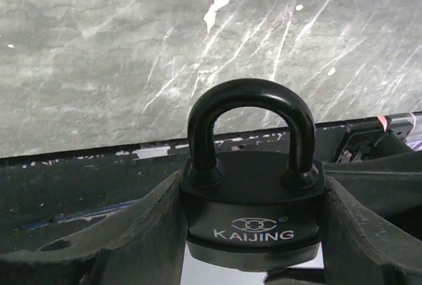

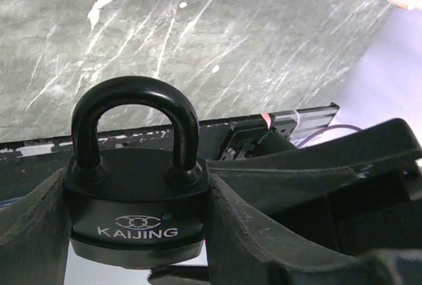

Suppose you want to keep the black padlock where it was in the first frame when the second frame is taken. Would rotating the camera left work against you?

No.

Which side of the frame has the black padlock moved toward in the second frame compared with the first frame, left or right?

Left.

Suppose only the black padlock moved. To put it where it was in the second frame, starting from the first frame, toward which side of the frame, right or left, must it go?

Left.

